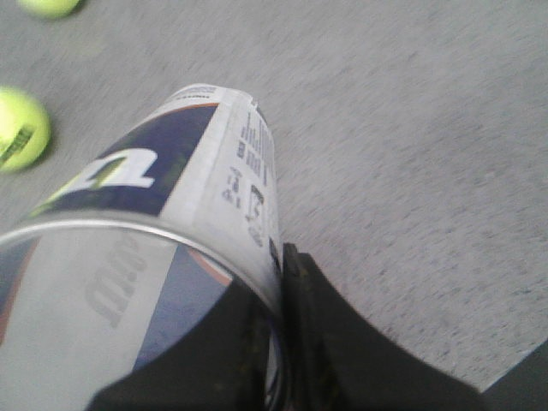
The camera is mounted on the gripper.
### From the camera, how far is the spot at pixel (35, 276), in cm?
Approx. 12.8 centimeters

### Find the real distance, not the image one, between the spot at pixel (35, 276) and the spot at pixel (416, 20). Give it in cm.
Approx. 40.8 centimeters

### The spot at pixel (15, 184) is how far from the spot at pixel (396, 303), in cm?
Approx. 32.4 centimeters

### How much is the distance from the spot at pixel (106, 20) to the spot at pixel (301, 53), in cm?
Approx. 20.7 centimeters

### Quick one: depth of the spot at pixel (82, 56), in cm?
Approx. 42.0 centimeters

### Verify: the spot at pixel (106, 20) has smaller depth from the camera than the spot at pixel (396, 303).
No

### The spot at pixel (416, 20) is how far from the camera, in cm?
Approx. 41.8 centimeters

